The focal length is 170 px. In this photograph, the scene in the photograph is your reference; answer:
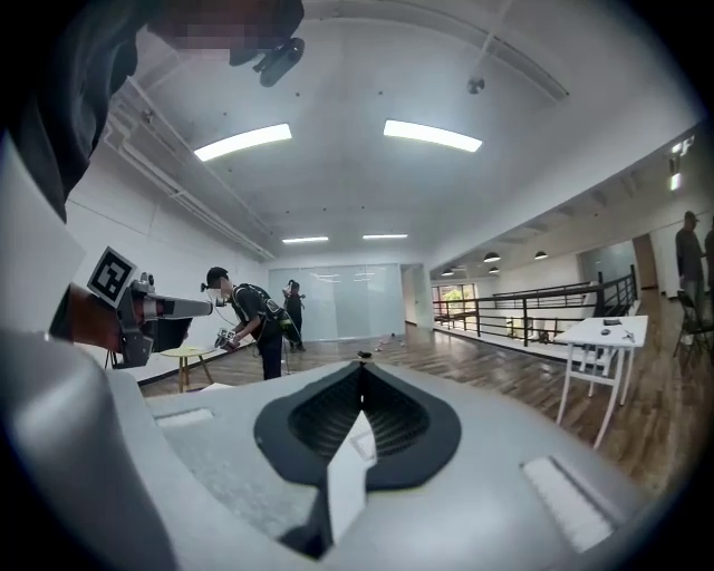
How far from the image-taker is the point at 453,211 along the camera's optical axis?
3.769m

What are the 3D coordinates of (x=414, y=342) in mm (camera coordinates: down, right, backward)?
(1396, 1242, -3874)

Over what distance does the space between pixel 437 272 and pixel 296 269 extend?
4.401 metres

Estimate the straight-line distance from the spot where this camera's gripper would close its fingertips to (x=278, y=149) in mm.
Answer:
3382

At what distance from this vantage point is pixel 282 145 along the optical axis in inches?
83.32

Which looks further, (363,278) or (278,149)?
(363,278)

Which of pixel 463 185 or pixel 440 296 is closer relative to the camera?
pixel 463 185

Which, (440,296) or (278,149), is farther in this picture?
(440,296)

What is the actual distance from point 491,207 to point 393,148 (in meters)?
2.096

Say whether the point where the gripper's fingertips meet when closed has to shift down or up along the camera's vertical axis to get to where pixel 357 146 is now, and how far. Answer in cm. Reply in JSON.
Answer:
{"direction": "up", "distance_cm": 234.0}

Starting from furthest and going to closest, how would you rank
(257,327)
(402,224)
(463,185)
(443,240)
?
(402,224)
(443,240)
(463,185)
(257,327)

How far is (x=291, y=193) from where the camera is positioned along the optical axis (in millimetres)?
3374

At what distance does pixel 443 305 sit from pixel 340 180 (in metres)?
4.371

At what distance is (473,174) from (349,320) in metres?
4.787

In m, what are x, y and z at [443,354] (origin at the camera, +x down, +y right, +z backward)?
(1.277, 1.487, -2.838)

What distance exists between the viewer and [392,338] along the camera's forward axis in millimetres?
4565

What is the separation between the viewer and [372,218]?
186.24 inches

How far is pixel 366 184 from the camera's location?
3.329 metres

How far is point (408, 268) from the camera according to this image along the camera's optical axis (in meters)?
5.655

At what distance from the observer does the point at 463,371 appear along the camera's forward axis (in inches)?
78.24

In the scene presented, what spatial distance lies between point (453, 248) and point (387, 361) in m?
3.181

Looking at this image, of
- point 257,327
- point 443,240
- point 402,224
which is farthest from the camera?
point 402,224

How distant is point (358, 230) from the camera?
5241 mm

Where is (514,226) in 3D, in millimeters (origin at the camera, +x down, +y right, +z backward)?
(-951, 2487, -2146)

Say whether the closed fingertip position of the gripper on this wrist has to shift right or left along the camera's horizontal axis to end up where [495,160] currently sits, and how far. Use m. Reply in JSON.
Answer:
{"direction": "right", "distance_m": 2.390}

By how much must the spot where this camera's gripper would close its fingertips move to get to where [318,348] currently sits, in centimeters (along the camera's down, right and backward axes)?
(151.6, -108.3, -386.2)

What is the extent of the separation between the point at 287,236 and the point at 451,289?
5.325m
